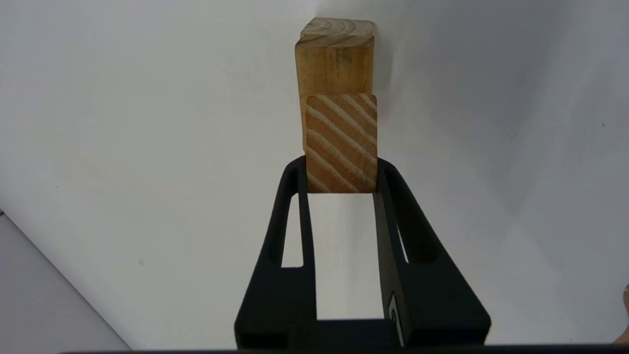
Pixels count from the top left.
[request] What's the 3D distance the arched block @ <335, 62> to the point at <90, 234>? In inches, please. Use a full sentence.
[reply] The Euclidean distance from the arched block @ <335, 62> to the point at <90, 234> measures 13.8 in.
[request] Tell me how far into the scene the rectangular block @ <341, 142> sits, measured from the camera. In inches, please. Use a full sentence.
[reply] From the viewpoint of this photo, the rectangular block @ <341, 142> is 4.1 in away.
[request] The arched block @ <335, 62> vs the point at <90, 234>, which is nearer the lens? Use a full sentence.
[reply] The nearer to the camera, of the arched block @ <335, 62> and the point at <90, 234>, is the arched block @ <335, 62>.
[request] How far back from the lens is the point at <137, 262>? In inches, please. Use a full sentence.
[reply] The point at <137, 262> has a depth from the camera of 13.7 in.
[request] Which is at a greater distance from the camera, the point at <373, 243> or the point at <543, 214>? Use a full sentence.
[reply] As for the point at <373, 243> and the point at <543, 214>, the farther away is the point at <373, 243>.
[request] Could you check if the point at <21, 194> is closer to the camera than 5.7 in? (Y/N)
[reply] N
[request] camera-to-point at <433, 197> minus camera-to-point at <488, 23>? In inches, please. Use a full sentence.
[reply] The point at <433, 197> is more remote from the camera than the point at <488, 23> by 2.5 in.
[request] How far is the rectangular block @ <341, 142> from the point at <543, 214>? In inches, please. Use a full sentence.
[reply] Between the rectangular block @ <341, 142> and the point at <543, 214>, the distance is 6.0 in.
